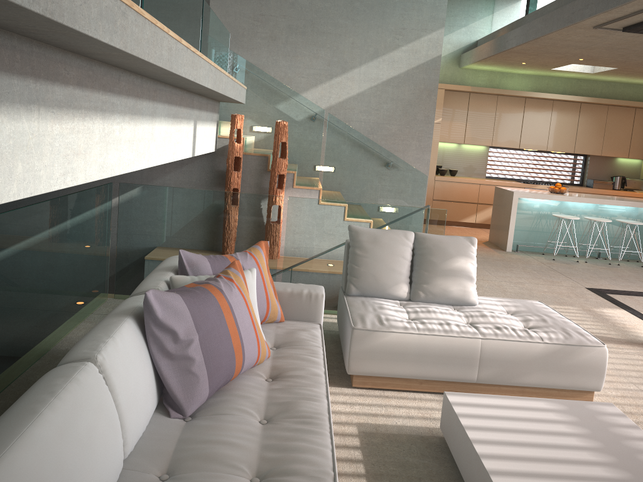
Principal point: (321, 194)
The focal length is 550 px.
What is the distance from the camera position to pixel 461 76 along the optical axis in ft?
34.7

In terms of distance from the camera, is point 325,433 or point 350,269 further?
point 350,269

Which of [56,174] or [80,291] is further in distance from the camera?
[80,291]

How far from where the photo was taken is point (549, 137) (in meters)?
10.4

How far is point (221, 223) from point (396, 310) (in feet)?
5.54

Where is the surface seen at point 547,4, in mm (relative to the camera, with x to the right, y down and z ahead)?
(3064, -2577, 7533)

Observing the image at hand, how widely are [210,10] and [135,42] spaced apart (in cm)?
287

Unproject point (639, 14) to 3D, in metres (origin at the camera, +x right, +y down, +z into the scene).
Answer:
(3.13, -1.78, 5.47)

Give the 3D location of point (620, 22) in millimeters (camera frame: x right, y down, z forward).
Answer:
(3177, -1823, 5892)

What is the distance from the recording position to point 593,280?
22.6 feet

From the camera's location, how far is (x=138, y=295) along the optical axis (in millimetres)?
2526

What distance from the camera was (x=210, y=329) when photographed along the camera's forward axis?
2278 mm

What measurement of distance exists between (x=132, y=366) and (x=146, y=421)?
216mm

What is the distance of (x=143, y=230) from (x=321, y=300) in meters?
1.95

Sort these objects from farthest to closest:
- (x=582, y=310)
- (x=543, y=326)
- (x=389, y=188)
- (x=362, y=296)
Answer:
(x=389, y=188) → (x=582, y=310) → (x=362, y=296) → (x=543, y=326)

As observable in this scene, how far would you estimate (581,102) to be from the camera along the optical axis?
10.3 m

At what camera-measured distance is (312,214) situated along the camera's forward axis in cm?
461

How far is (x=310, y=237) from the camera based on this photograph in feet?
15.2

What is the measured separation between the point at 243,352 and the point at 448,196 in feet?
27.1

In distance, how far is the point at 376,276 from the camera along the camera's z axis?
154 inches

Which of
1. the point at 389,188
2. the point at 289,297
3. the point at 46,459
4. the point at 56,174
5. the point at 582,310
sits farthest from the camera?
the point at 389,188

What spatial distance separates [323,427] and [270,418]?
0.72 ft

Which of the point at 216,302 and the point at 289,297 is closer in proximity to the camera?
the point at 216,302
